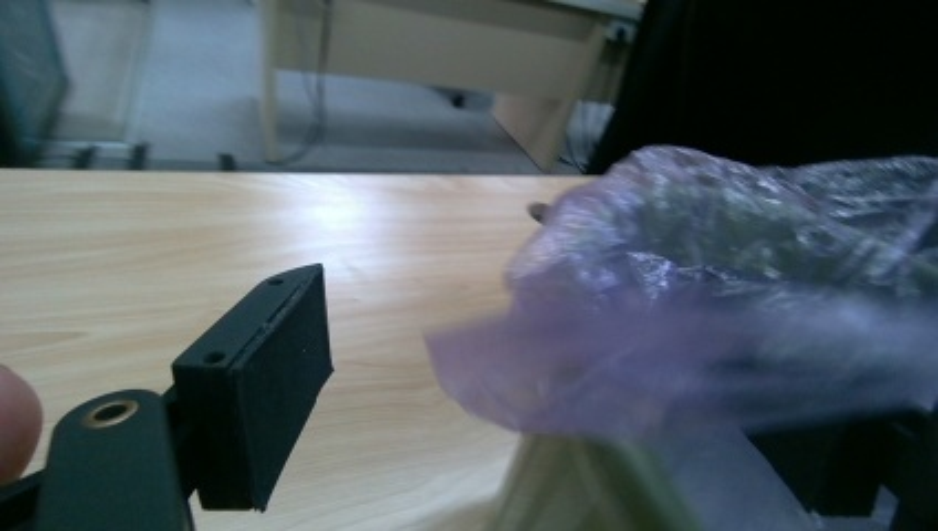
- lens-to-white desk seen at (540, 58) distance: 1.846 m.
